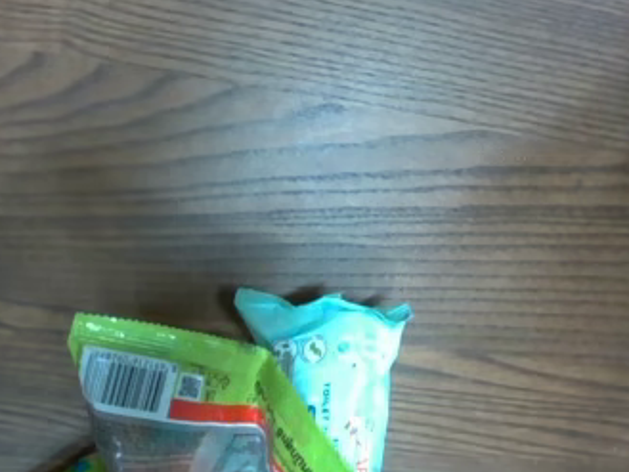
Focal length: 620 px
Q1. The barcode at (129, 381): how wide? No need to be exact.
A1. roughly 2 cm

